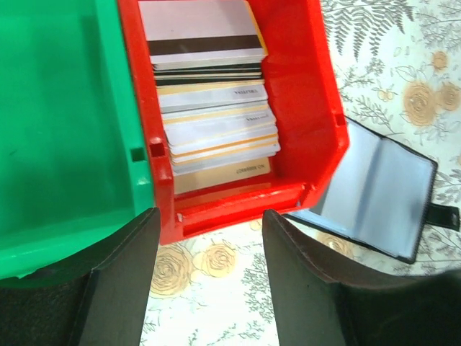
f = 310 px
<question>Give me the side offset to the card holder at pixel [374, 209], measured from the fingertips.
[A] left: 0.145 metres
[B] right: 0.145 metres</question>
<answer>[B] right: 0.145 metres</answer>
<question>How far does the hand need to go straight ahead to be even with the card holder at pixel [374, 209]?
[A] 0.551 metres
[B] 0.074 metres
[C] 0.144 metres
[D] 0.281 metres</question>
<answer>[B] 0.074 metres</answer>
